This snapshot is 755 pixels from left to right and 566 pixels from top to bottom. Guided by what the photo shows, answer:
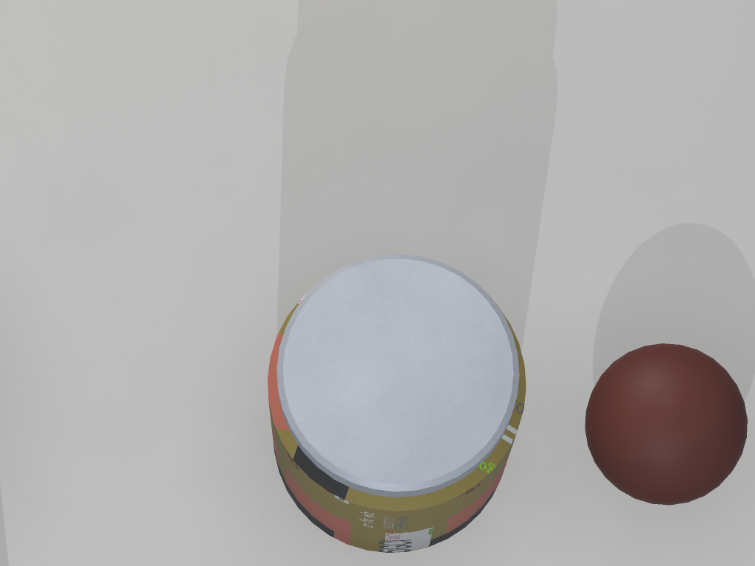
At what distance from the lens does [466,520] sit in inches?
39.06

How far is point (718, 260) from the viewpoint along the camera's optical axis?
104.0 centimetres

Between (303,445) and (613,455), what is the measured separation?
13.0 centimetres

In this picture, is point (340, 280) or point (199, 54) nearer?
point (340, 280)

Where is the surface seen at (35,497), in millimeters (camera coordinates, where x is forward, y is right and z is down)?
(1015, -123, 77)

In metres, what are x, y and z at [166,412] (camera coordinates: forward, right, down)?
(1.023, -0.076, 0.047)

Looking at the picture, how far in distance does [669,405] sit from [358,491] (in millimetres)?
122

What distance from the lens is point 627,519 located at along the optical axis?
101.7 centimetres

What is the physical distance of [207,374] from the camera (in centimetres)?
102.7

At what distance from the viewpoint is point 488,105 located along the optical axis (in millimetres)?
1053

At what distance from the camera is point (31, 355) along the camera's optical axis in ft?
3.371

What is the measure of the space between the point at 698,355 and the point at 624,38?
0.139 metres

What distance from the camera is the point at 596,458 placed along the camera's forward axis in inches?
38.93

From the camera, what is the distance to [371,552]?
3.322 feet

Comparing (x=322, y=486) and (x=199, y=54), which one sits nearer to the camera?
(x=322, y=486)

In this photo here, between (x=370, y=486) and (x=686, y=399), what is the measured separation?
13.1cm

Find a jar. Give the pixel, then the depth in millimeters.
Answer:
(394, 402), 904 millimeters

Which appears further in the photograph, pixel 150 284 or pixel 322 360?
pixel 150 284
